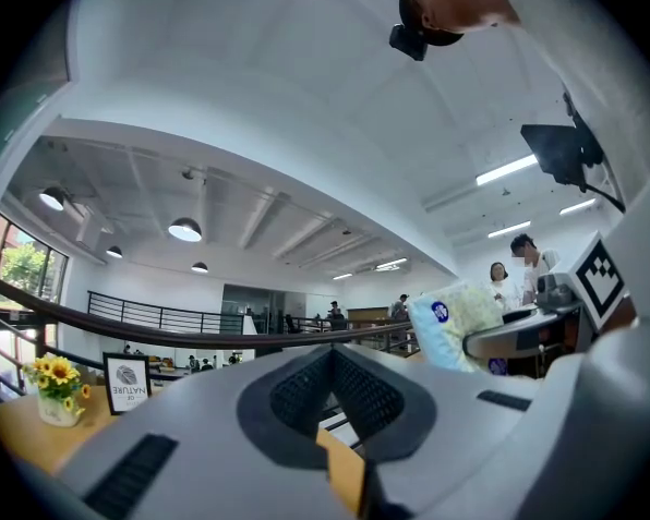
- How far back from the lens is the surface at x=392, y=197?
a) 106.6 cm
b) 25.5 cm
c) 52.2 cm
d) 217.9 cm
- d) 217.9 cm
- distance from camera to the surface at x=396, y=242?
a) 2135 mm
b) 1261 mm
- a) 2135 mm
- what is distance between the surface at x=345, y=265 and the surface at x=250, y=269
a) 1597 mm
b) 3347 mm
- b) 3347 mm
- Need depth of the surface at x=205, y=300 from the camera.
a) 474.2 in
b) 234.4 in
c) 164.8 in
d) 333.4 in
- c) 164.8 in
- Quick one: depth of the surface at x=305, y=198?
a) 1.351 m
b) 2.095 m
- a) 1.351 m
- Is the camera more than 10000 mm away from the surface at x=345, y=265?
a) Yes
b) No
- b) No
